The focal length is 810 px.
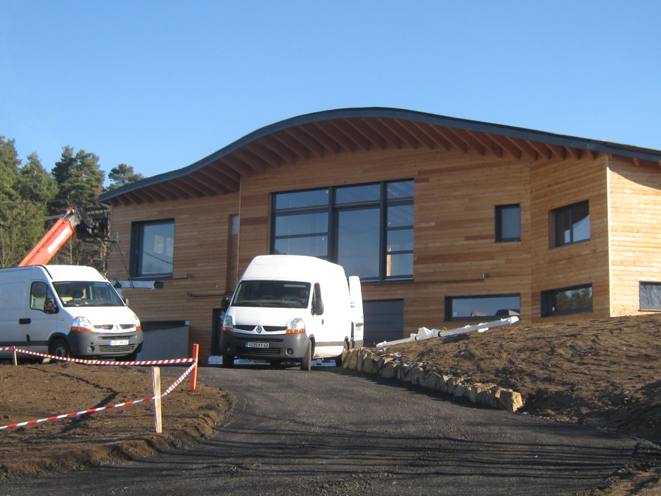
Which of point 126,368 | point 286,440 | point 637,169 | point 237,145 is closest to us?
point 286,440

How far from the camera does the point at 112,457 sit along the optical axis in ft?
30.2

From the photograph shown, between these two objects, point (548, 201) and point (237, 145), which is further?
point (237, 145)

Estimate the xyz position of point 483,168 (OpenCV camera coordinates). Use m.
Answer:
(4.25, -2.20, 22.24)

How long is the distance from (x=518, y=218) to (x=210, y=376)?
33.5ft

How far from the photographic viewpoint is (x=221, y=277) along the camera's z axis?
26425 mm

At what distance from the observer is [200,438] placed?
9.96 meters

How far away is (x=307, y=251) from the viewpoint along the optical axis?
2505cm

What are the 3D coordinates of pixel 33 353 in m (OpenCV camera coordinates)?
(-6.37, 2.25, 17.95)

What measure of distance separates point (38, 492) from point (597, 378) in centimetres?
769

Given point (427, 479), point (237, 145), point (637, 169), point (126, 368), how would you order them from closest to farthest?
point (427, 479)
point (126, 368)
point (637, 169)
point (237, 145)

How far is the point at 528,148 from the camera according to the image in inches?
837

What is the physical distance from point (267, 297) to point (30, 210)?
112 feet

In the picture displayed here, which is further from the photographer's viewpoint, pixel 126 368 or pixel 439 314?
pixel 439 314

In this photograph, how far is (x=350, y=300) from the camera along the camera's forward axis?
1996 cm

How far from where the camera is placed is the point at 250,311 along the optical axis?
17.2m

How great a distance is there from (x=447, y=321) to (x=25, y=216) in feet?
106

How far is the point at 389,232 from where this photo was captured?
23.7 meters

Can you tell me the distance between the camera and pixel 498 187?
21905 millimetres

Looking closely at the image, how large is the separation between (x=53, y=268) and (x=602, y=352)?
40.9 feet

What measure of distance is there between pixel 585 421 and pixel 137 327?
11.8 m

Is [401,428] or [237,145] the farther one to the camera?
[237,145]

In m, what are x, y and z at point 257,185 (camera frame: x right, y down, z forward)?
(-2.35, -2.02, 26.32)
